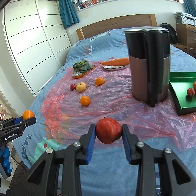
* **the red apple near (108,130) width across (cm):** 3.3
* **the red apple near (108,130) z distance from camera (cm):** 10.6
